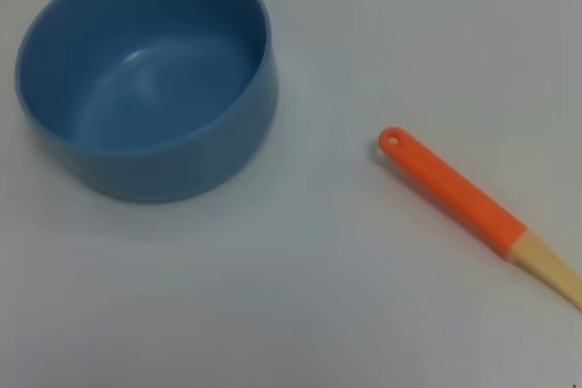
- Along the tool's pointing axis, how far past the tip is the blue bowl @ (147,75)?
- The blue bowl @ (147,75): 342 mm.
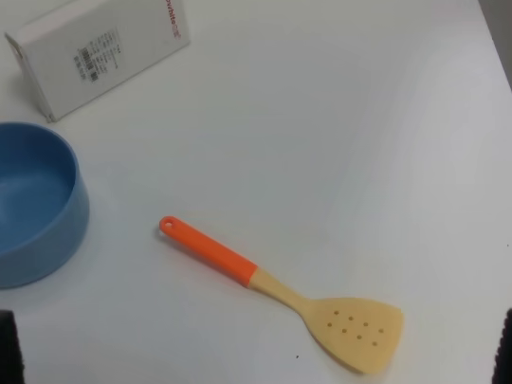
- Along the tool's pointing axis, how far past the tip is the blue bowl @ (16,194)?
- The blue bowl @ (16,194): 319 mm.
